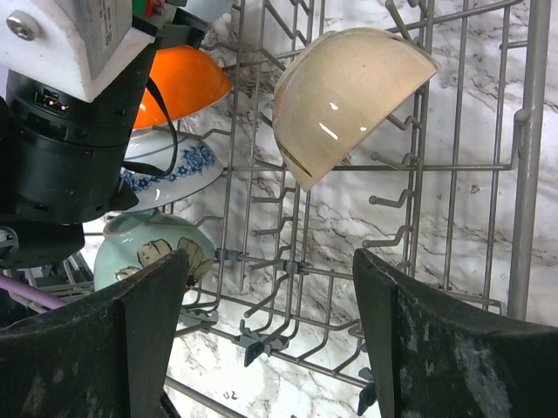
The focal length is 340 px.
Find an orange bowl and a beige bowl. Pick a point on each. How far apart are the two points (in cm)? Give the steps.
Orange bowl: at (190, 82), depth ≈ 30.1 cm
Beige bowl: at (353, 76), depth ≈ 18.0 cm
Difference in the image plane ≈ 12.6 cm
Depth difference = 30.1 - 18.0 = 12.1 cm
Distance = sqrt(difference in the image plane^2 + depth difference^2) = sqrt(12.6^2 + 12.1^2) = 17.5 cm
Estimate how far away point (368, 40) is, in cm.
18.7
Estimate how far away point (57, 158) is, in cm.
16.1
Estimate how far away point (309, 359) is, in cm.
33.6
